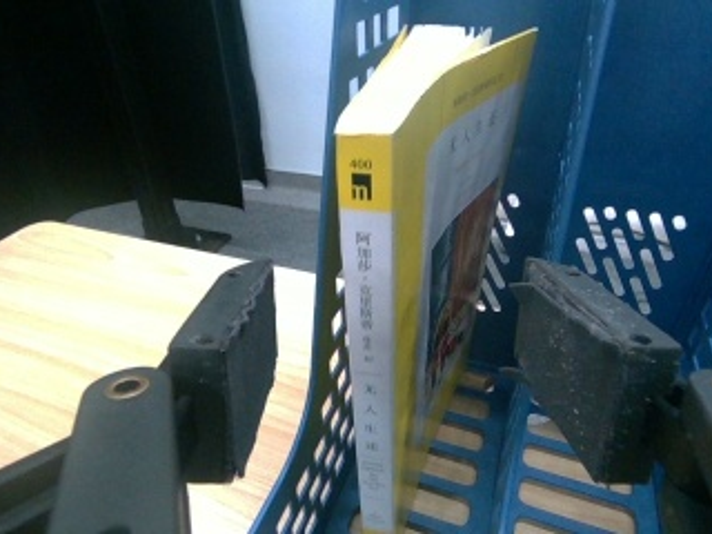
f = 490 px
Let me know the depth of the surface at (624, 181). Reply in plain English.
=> Its depth is about 9.6 inches.
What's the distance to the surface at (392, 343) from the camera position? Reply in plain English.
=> Around 5.8 inches.
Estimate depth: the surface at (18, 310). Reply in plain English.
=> Roughly 16.8 inches from the viewpoint.
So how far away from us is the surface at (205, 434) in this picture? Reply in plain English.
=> About 2.8 inches from the camera.
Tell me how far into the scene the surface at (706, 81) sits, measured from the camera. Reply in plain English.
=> It's roughly 8.3 inches from the lens.
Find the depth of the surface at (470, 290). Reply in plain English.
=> It's roughly 10.9 inches from the lens.
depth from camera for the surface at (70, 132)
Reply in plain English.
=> The camera is 55.6 inches from the surface at (70, 132).
